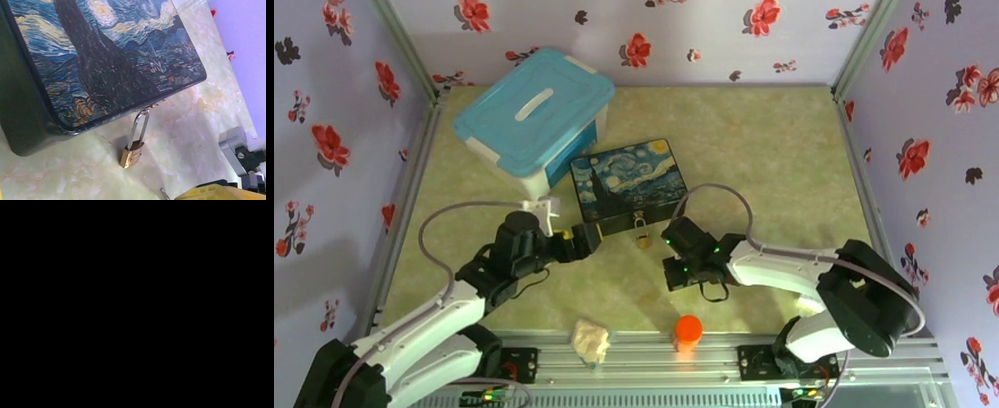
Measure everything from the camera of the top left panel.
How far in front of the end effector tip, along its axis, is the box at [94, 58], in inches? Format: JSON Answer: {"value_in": 3.5}
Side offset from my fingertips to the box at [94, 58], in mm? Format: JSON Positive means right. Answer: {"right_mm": -10}
